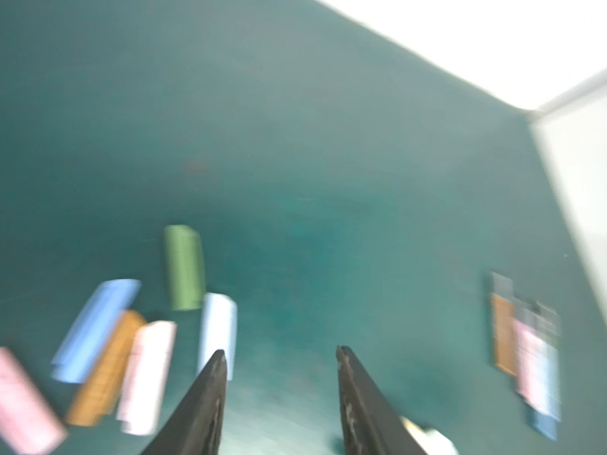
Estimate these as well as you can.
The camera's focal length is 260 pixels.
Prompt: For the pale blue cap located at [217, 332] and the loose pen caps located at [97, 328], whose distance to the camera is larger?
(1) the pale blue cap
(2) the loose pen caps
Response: 1

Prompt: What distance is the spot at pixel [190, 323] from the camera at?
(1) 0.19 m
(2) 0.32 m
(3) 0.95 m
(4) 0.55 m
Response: 1

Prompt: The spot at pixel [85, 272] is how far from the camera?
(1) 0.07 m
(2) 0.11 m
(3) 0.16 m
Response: 3

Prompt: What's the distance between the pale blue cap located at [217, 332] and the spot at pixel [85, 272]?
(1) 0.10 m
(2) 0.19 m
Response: 1

